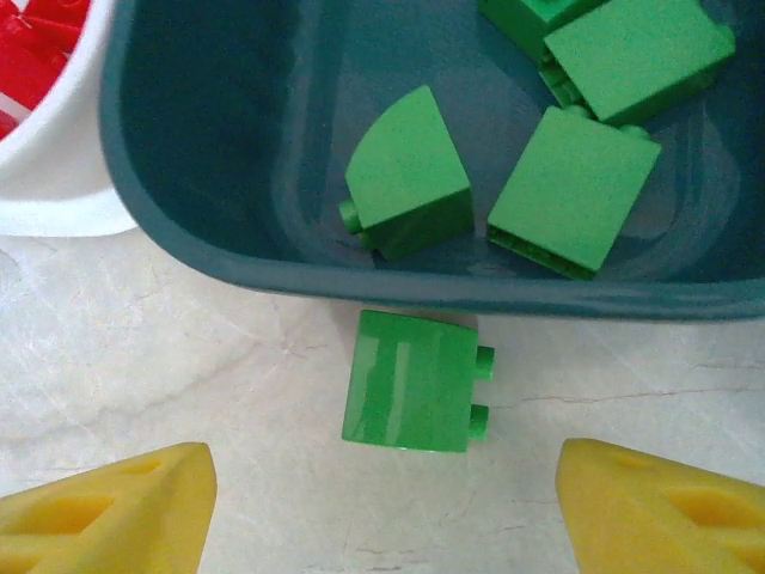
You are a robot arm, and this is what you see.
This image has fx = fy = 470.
Q1. To push the green lego at 415,370 closer to the square green brick at 628,60, which way in the camera image should the gripper shove it, left or right?
[A] right
[B] left
A1. [A] right

Q2. If a laser pointer's dot moved from the green lego at 415,370 to the square green brick at 628,60 on a screen displaying this picture, would it travel right or left?
[A] right
[B] left
A2. [A] right

Q3. With y measured upward from the image's bottom edge, is the y of the square green brick at 628,60 greater than the y of the green lego at 415,370?
[A] yes
[B] no
A3. [A] yes

